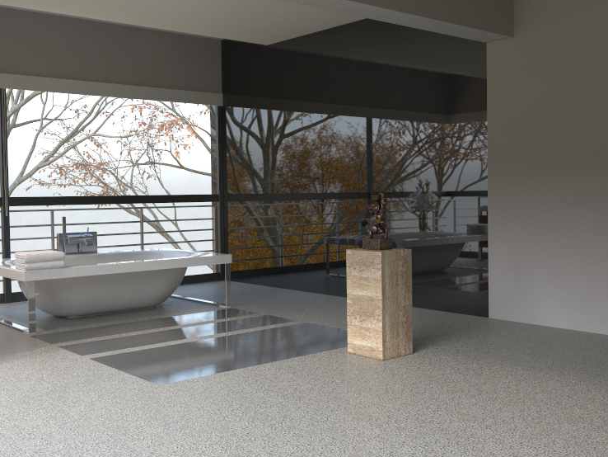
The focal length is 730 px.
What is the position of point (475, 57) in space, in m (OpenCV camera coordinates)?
(1.46, -1.45, 6.15)

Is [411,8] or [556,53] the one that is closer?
[411,8]

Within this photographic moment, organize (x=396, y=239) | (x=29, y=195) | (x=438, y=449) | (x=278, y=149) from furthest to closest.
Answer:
(x=29, y=195) > (x=278, y=149) > (x=396, y=239) > (x=438, y=449)

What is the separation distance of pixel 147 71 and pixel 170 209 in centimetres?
260

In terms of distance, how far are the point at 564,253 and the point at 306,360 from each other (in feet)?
7.43

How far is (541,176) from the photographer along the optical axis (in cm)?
572

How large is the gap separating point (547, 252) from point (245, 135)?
4.24m

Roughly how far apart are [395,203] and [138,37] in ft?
12.1

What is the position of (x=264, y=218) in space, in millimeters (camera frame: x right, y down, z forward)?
(-466, -121, 8556)

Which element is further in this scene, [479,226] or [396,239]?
[396,239]

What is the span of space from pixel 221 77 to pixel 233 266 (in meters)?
2.36

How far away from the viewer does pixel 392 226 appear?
6.98 m

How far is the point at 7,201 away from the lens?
7.52m

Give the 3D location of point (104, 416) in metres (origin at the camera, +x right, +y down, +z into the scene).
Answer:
(-0.97, 0.92, 3.61)

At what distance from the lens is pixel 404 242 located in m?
6.87

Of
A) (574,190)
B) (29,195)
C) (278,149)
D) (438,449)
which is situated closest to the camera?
(438,449)

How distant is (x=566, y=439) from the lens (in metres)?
3.14

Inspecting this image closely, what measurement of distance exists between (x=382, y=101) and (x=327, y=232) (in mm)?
1535

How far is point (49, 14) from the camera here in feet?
25.3

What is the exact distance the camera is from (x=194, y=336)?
5.61 meters

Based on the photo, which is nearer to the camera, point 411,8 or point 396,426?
point 396,426

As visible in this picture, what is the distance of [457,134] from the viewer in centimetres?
633

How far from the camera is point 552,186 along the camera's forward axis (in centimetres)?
565
